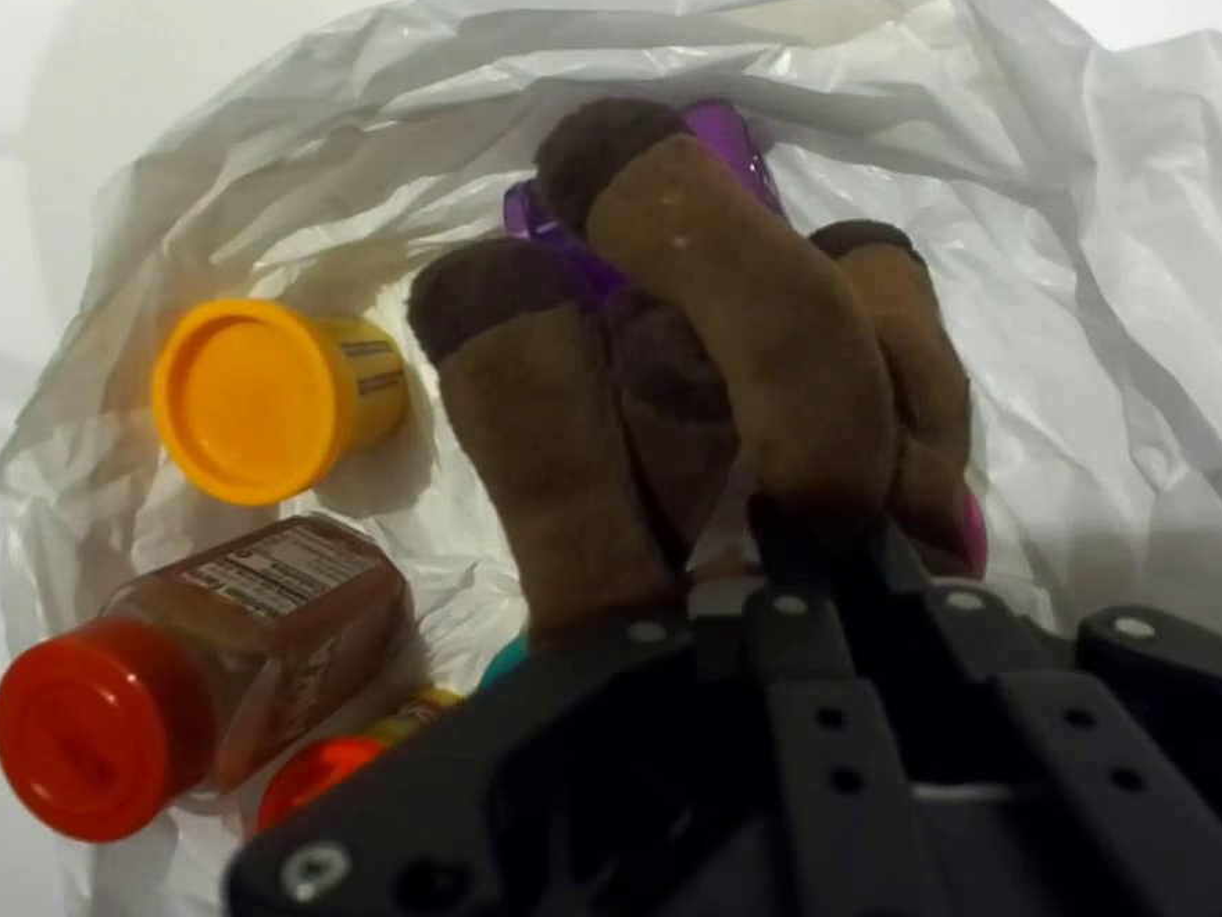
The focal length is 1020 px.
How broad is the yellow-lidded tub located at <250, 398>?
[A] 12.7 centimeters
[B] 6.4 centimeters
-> [B] 6.4 centimeters
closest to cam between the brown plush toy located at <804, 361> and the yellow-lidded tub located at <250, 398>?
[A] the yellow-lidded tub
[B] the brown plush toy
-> [B] the brown plush toy
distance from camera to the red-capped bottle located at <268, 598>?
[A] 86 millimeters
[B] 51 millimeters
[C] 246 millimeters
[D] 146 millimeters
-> [C] 246 millimeters
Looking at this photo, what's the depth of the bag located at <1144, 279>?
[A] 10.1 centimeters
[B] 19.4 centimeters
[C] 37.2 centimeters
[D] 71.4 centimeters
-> [B] 19.4 centimeters
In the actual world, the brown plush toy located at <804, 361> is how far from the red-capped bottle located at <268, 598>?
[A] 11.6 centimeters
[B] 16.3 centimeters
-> [B] 16.3 centimeters
